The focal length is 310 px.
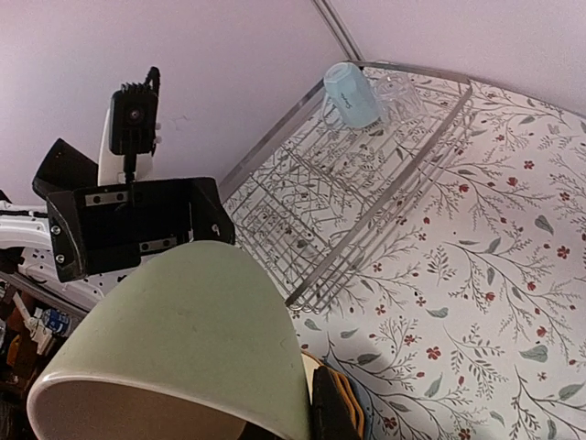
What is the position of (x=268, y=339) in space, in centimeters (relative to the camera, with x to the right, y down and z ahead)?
(-0.7, 3.1, 7.5)

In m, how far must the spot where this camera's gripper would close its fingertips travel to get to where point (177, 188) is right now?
0.195

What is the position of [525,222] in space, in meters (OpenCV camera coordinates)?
(0.294, 0.005, 0.324)

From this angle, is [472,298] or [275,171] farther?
[275,171]

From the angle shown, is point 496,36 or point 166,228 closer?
point 166,228

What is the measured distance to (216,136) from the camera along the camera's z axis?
70.8 centimetres

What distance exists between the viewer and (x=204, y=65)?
61.5 cm

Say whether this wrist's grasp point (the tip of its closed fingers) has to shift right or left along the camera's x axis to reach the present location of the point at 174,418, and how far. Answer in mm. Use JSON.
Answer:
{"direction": "left", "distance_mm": 42}

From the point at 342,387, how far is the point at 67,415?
29.7 cm

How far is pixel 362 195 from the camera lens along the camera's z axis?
1.674 feet

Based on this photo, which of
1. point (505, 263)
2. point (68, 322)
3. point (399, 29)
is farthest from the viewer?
point (68, 322)

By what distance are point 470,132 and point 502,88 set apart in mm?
139

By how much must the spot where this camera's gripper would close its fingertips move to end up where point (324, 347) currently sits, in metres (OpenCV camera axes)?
(0.040, 0.123, 0.306)

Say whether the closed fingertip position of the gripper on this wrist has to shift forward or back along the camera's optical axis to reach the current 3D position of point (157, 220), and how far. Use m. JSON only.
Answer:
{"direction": "forward", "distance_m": 0.148}

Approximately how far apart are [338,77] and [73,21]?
54.0cm

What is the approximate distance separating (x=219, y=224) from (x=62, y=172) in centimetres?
17.8

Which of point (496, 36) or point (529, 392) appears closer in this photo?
point (529, 392)

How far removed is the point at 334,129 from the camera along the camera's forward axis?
0.651 metres

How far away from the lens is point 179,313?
0.221ft

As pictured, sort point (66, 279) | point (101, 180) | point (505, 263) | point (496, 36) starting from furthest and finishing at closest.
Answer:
point (496, 36) → point (505, 263) → point (101, 180) → point (66, 279)

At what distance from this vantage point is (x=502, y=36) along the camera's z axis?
36.9cm

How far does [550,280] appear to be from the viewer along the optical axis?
0.270 m

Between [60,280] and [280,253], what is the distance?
1.293 ft

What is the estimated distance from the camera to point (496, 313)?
29.4 cm

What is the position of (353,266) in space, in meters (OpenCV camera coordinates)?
(0.087, 0.070, 0.446)

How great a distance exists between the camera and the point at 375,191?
49.8cm

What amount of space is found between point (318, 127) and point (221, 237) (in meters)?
0.538
